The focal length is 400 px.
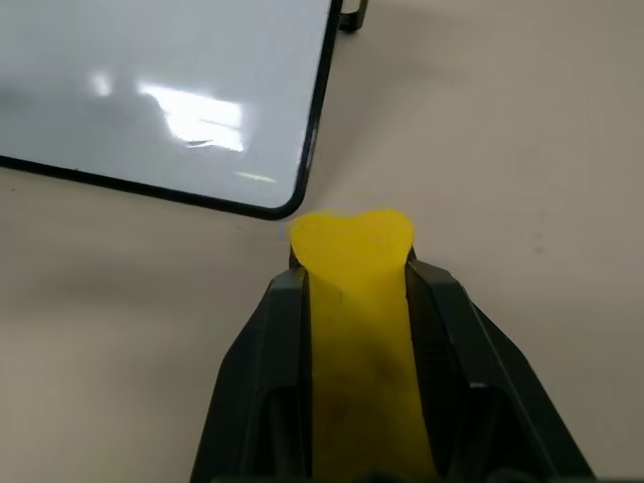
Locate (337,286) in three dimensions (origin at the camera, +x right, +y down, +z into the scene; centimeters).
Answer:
(0.5, 1.0, 9.2)

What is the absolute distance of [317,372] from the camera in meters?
0.087

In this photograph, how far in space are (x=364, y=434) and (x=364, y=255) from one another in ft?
0.130

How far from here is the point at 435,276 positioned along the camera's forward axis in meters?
0.085

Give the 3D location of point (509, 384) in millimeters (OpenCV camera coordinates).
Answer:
(30, 23, 62)

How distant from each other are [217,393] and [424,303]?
1.69 inches

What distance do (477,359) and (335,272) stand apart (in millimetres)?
39

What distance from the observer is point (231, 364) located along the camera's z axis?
0.066m

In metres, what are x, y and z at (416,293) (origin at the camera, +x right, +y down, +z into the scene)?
(0.022, 0.011, 0.086)

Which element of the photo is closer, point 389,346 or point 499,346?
point 499,346

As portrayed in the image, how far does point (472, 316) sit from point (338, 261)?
0.115 feet

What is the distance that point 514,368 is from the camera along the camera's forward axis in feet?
0.210

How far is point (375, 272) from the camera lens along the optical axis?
9.4cm

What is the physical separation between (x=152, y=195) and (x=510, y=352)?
5.89 inches

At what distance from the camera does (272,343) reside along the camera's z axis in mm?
67

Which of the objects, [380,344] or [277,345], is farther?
[380,344]

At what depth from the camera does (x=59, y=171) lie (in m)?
0.168

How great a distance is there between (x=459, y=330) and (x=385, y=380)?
25mm

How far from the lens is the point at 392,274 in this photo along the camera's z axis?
94 millimetres

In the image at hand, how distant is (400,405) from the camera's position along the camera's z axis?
0.273 ft
